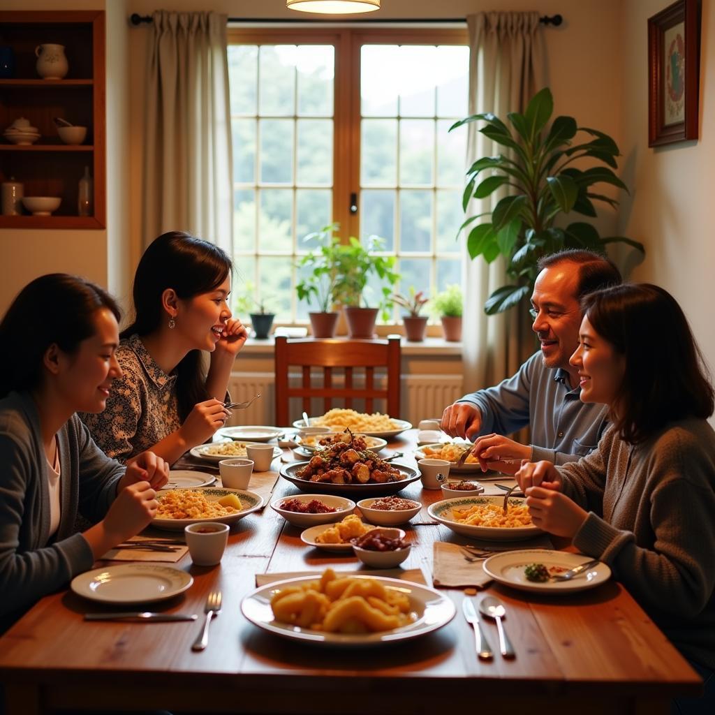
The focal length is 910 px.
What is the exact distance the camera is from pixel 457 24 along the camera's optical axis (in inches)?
175

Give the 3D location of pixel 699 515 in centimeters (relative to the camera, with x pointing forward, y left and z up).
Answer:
(153, -57, -26)

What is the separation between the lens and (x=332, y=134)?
185 inches

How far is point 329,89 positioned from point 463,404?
8.39ft

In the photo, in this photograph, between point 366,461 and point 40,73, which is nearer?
point 366,461

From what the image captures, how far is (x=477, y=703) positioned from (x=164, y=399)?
1540 mm

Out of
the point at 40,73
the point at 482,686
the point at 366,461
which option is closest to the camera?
the point at 482,686

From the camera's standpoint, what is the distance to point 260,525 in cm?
186

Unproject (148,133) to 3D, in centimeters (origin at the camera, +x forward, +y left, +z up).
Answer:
(445, 102, 109)

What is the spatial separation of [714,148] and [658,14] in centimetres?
79

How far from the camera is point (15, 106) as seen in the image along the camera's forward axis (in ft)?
14.4

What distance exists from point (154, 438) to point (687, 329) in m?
1.36

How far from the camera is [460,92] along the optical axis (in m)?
4.67

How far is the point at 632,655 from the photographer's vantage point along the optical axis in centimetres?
123

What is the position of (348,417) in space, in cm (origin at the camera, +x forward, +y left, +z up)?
(288, 3, -19)

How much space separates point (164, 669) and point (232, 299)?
141 inches

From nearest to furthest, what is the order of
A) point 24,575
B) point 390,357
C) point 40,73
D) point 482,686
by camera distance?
1. point 482,686
2. point 24,575
3. point 390,357
4. point 40,73

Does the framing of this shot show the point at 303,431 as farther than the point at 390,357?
No

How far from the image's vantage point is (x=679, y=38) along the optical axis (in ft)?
11.8

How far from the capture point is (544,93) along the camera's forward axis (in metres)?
4.07

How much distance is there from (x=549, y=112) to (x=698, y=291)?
112 cm

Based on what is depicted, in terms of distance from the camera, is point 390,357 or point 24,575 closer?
point 24,575

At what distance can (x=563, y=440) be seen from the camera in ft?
7.91
